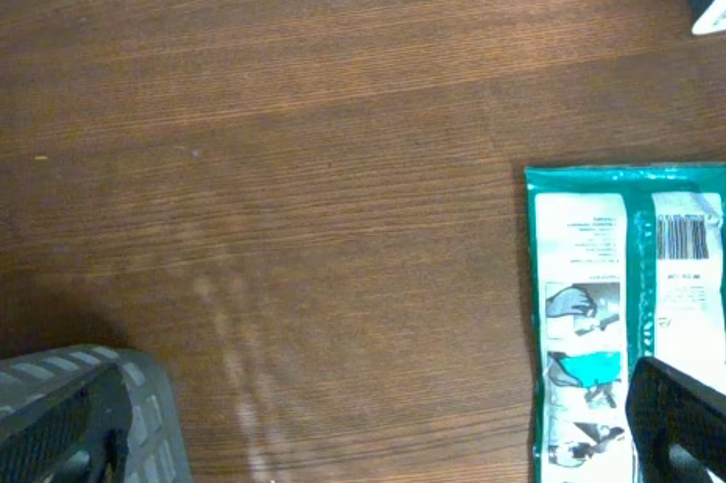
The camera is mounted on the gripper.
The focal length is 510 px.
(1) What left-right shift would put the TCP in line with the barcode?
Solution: Right by 205mm.
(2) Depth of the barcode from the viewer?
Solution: 347mm.
